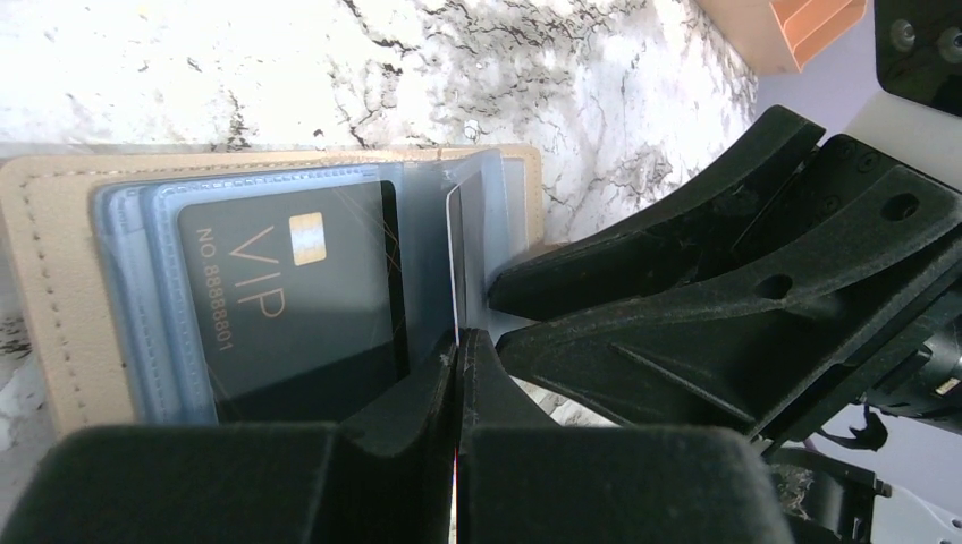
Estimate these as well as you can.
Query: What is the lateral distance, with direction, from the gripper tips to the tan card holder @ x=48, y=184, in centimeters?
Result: 6.3 centimeters left
